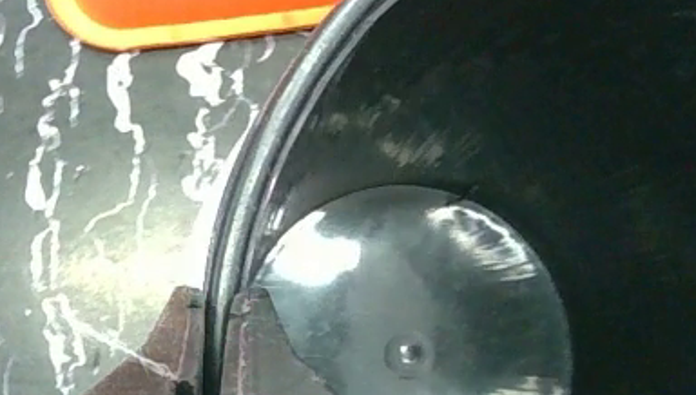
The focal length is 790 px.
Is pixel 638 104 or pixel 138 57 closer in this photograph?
pixel 638 104

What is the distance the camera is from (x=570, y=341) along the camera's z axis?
284mm

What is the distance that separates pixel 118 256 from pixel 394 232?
263mm

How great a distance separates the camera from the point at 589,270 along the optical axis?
282mm

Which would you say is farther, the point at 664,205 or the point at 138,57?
the point at 138,57

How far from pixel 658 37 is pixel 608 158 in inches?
1.85

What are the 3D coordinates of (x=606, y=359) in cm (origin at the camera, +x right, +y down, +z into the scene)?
(8.8, 5.6, 28.0)

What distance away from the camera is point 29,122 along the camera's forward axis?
485mm

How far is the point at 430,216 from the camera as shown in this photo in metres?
0.277

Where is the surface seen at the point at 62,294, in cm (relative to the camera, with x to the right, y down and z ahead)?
(-17.7, 6.0, 46.8)

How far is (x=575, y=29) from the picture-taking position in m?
0.228

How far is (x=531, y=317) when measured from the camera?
28.0 cm

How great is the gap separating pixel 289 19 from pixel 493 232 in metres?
0.290

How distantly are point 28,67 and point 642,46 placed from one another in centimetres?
39.1

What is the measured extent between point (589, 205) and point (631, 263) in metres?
0.025

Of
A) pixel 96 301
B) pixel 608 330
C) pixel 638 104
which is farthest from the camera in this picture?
pixel 96 301

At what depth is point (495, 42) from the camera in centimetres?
22.5

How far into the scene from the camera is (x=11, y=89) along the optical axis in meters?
0.487

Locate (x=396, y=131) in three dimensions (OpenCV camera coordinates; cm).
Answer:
(1.4, -2.0, 24.7)

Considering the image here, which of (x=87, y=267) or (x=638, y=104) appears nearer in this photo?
(x=638, y=104)

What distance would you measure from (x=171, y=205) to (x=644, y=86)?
1.051 feet

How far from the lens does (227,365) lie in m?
0.102

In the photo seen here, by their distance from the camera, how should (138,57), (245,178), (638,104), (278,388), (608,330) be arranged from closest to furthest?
(278,388)
(245,178)
(638,104)
(608,330)
(138,57)
